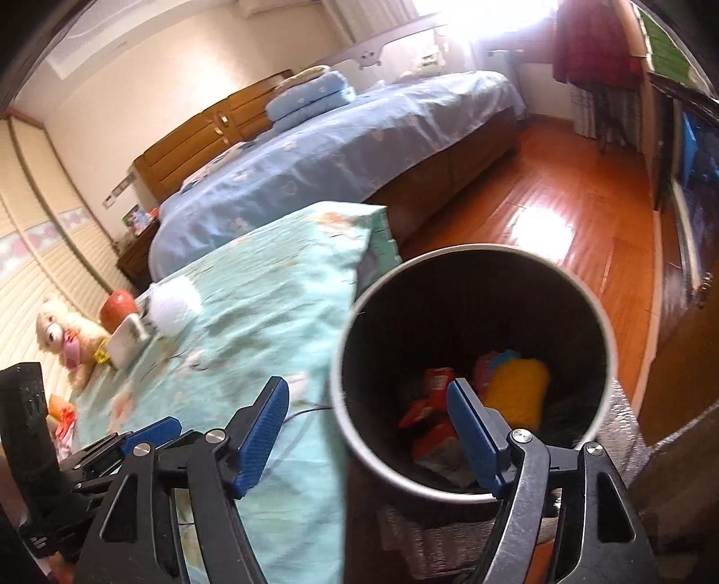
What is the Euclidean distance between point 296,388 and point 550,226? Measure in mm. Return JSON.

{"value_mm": 1048}

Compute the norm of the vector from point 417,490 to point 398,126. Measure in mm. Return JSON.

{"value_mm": 869}

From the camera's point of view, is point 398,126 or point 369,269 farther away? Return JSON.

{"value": "point 398,126"}

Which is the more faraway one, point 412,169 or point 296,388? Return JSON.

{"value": "point 412,169"}

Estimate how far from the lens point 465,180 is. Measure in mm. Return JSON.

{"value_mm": 1044}

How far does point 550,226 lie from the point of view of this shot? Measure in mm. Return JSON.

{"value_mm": 833}

